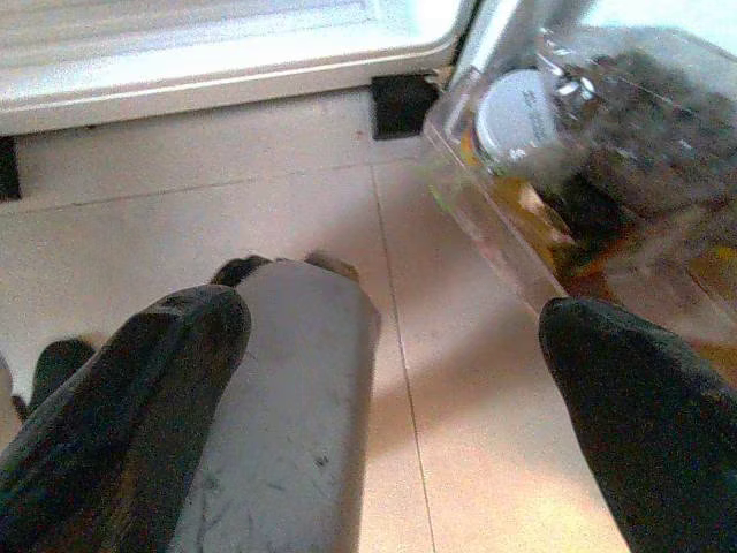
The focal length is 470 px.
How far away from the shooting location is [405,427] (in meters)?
0.576

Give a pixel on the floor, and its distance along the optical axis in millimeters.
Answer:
(289, 220), 562 millimeters

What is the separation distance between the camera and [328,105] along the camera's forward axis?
565 millimetres

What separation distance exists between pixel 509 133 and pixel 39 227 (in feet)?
1.790

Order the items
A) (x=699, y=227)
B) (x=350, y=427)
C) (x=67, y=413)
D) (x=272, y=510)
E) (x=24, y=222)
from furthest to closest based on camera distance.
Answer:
(x=24, y=222) → (x=699, y=227) → (x=350, y=427) → (x=272, y=510) → (x=67, y=413)

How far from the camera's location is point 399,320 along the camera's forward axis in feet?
1.873

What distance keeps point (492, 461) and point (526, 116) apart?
0.436 meters

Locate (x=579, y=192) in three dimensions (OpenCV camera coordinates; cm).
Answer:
(14.2, -5.3, 31.2)

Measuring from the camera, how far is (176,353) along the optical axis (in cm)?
7.0

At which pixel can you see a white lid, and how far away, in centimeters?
(518, 110), 31.1 centimeters

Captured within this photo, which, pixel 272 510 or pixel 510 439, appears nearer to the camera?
pixel 272 510

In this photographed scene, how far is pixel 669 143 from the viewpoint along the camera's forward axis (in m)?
0.255

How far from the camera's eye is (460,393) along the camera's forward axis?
57.5 cm

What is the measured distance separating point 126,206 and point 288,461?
541mm

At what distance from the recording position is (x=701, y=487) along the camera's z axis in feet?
0.197

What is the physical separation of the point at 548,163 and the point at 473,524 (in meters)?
0.473

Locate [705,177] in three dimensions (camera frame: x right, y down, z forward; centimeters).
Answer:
(17.6, -4.9, 24.2)

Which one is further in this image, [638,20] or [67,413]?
[638,20]

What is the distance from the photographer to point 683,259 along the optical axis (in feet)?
0.846
